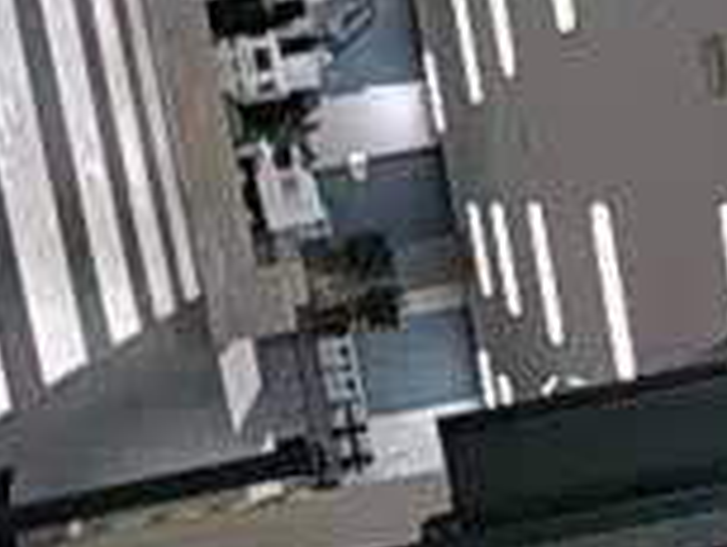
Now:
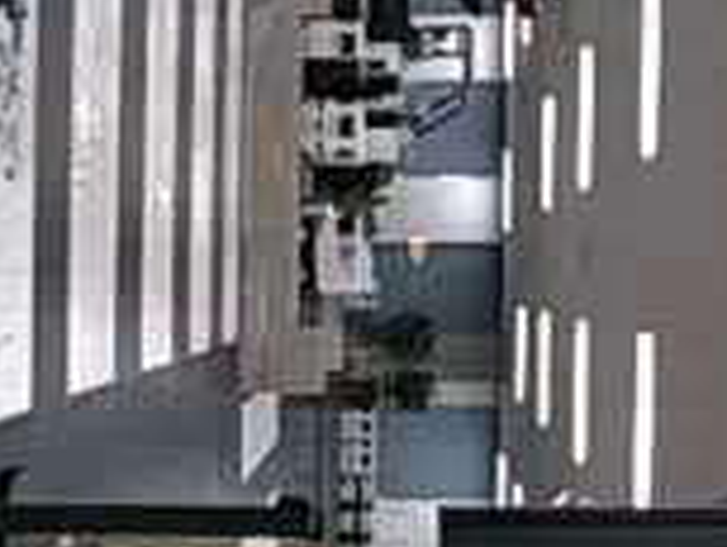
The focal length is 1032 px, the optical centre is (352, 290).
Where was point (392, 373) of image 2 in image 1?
[358, 294]
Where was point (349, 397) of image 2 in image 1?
[322, 326]
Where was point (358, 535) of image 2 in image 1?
[359, 457]
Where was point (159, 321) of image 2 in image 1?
[119, 293]
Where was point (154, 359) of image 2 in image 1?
[122, 331]
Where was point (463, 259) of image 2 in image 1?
[405, 168]
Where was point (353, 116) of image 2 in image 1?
[268, 48]
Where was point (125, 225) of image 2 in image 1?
[64, 205]
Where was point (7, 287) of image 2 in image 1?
out of view
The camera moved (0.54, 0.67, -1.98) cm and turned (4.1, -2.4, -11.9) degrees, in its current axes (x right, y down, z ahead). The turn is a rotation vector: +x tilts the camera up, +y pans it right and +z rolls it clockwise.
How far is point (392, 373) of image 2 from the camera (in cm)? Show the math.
In image 1: (358, 294)
Lens distortion: small
With the camera's turn undone = (358, 294) rotated by (-4.1, 2.4, 11.9) degrees = (392, 373)
Parallax in x = 392 - 392 = 0 px, too small to triangulate
Depth by eye ≈ 1264.7 cm
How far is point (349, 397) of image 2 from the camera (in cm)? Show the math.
In image 1: (322, 326)
Lens distortion: small
With the camera's turn undone = (322, 326) rotated by (-4.1, 2.4, 11.9) degrees = (350, 397)
Parallax in x = 350 - 349 = 1 px, too small to triangulate
Depth by eye ≈ 1270.6 cm
